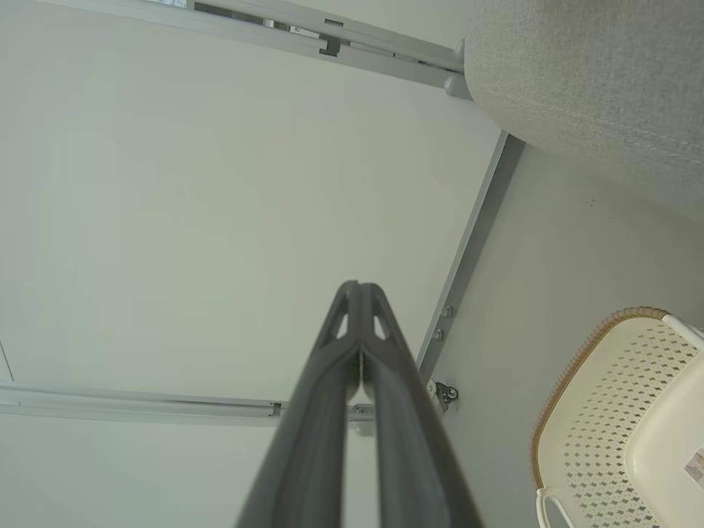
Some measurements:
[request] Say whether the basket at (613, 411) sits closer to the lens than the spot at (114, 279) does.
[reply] Yes.
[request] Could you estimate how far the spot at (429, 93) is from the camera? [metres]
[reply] 0.754 meters.
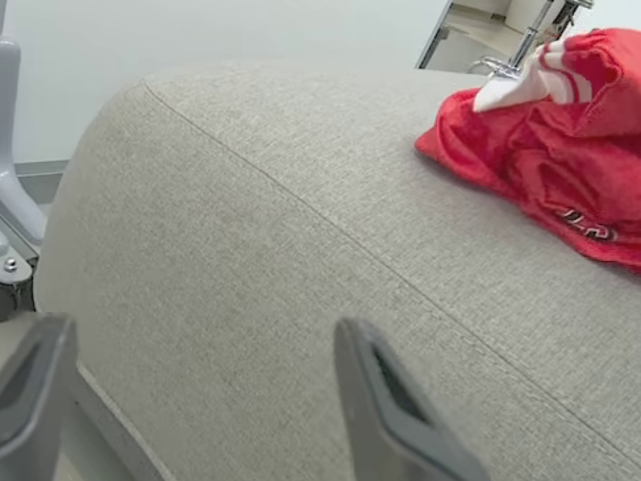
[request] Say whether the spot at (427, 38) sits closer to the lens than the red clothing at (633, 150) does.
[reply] No.
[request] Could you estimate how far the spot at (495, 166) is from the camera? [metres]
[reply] 0.421 meters.
